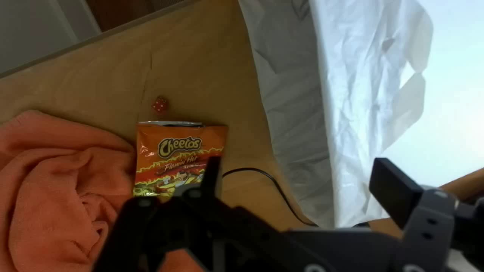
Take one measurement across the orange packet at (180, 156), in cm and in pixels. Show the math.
True size ≈ 9.0 cm
Edge pixels: (179, 185), (182, 121)
Size in the image = √((182 − 179)² + (185 − 121)²) = 64 px
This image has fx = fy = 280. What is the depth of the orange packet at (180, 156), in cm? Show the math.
Distance from the camera = focal length × true size ÷ size in the image = 280 × 9.0 ÷ 64 = 39.4 cm
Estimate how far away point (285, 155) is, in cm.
38.5
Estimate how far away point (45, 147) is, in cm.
38.4
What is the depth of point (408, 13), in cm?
17.1
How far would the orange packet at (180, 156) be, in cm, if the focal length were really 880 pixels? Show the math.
Distance from the camera = focal length × true size ÷ size in the image = 880 × 9.0 ÷ 64 = 123.8 cm
